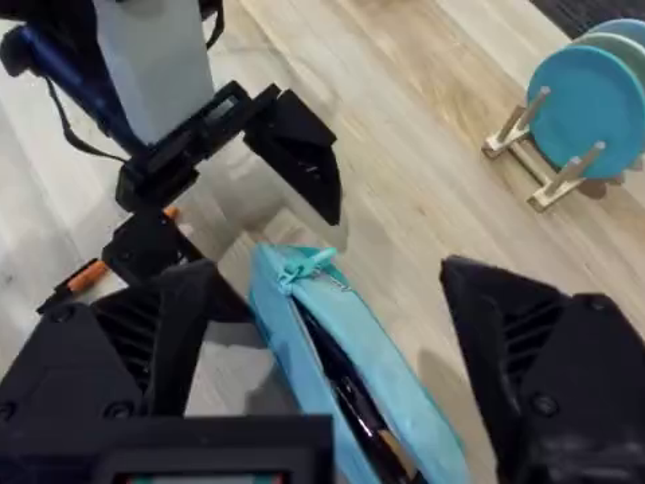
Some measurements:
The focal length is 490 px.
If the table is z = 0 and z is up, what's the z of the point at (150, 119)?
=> ~7.0 inches
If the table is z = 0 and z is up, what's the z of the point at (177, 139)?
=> ~6.3 inches
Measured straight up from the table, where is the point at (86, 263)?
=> ~0.0 inches
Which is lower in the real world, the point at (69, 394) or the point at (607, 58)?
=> the point at (607, 58)
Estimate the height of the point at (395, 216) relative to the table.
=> ~0.0 inches
